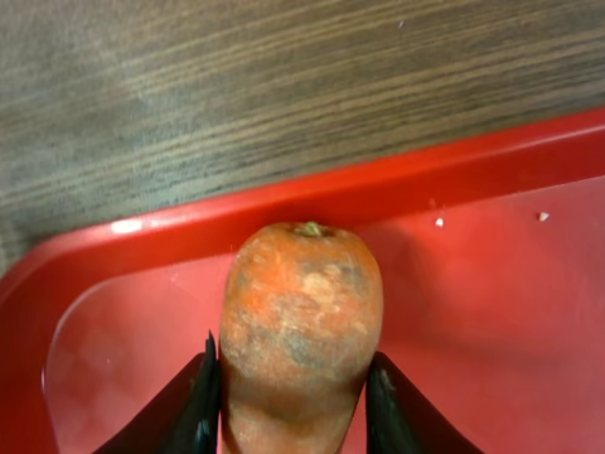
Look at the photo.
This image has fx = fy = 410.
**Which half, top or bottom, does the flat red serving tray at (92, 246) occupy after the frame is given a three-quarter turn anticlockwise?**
Top.

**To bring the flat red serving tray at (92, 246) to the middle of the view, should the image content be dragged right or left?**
Right.

